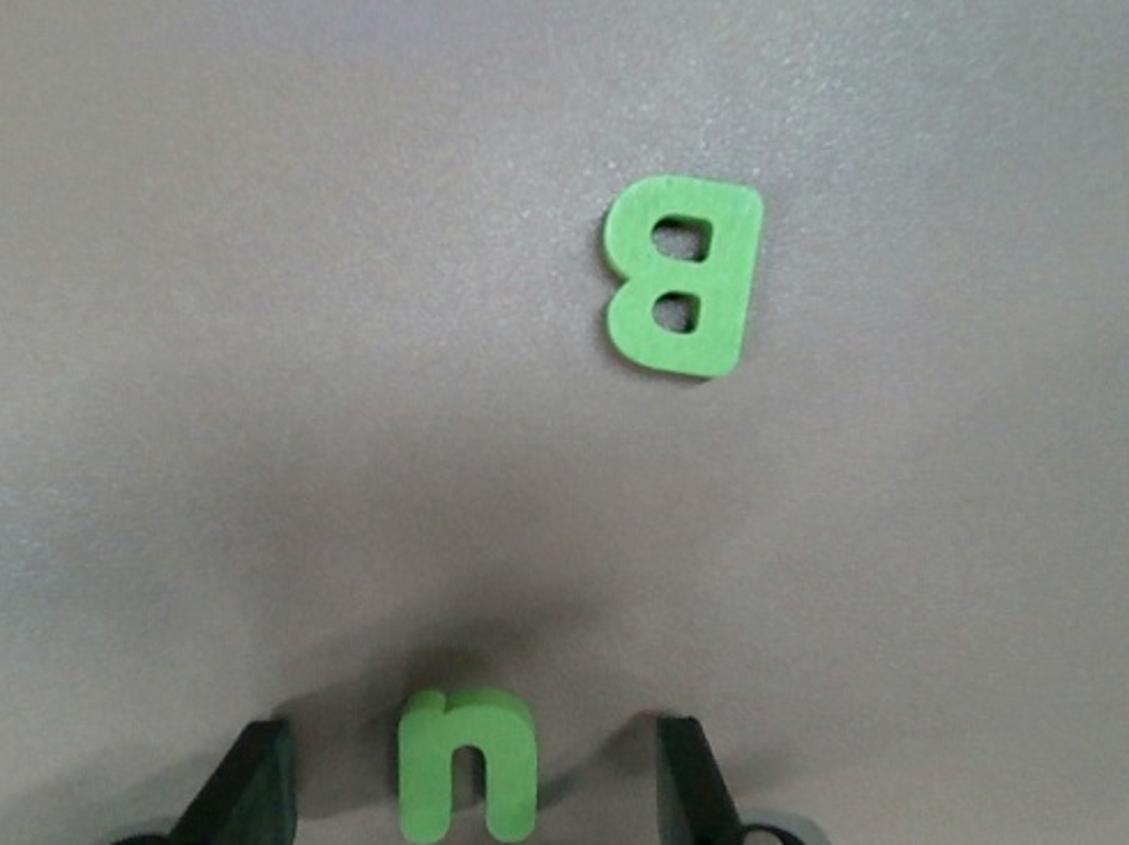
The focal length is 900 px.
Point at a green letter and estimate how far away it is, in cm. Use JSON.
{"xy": [724, 212], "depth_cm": 14.2}
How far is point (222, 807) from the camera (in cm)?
12.5
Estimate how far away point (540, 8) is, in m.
0.145
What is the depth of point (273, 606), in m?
0.153
